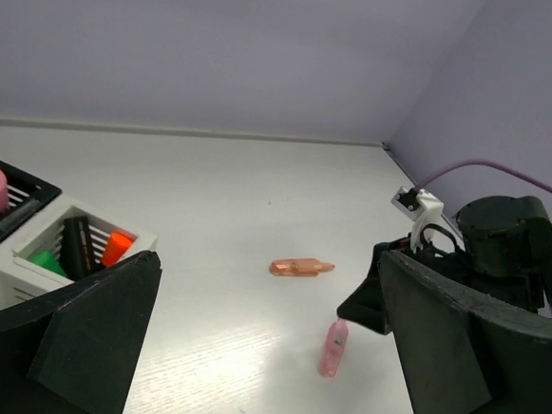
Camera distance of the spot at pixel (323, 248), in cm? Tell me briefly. In this image, the depth of the spot at pixel (323, 248) is roughly 65 cm.
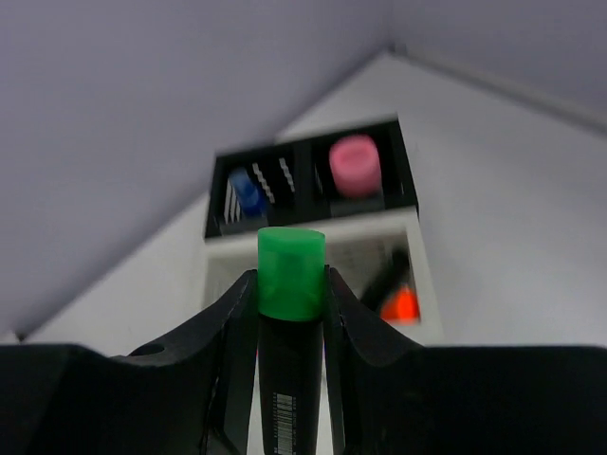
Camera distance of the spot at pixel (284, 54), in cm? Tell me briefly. In this image, the depth of the spot at pixel (284, 54) is roughly 53 cm.
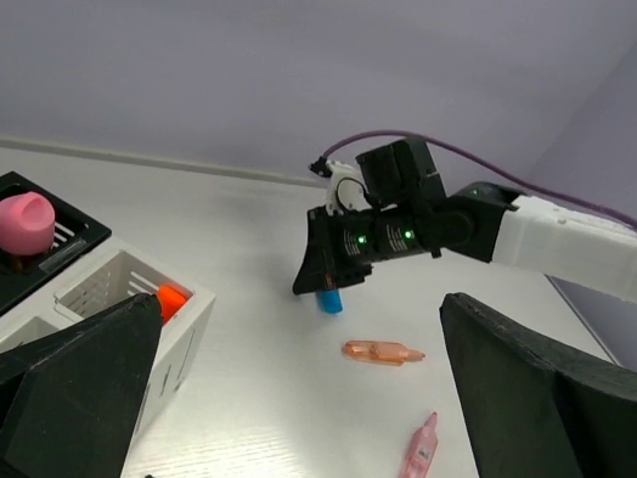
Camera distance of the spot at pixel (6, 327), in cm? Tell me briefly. In this image, the depth of the spot at pixel (6, 327) is roughly 31 cm.
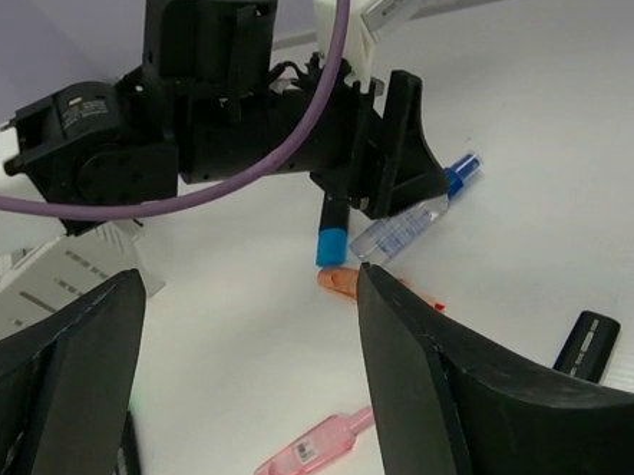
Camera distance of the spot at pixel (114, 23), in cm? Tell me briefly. In this image, the depth of the spot at pixel (114, 23) is roughly 86 cm.
